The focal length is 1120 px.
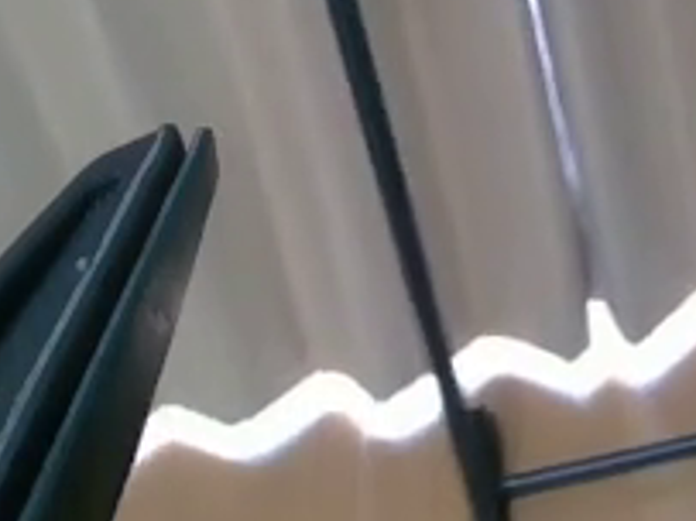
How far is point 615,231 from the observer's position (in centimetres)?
114.7

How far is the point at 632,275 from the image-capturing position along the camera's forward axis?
1.184 metres

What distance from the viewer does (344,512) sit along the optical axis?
1.171 meters

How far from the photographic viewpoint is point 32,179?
3.833 feet

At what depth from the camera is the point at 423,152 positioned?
115.6 cm

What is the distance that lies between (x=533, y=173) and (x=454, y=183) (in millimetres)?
92

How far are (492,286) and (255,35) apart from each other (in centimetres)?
38.1

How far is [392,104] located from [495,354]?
327 mm

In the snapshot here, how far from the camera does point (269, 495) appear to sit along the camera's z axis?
1.222m

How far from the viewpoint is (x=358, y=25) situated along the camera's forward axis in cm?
77.2

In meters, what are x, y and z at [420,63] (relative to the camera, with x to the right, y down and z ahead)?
(0.070, -0.196, 1.105)

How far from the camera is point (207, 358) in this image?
4.191 ft

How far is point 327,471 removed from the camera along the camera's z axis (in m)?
1.225

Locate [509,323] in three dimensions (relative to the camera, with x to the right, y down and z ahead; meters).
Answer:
(0.179, 0.070, 1.254)

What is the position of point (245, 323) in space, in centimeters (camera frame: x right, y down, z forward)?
(-11.0, 6.7, 125.7)

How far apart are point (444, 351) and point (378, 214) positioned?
0.268 meters
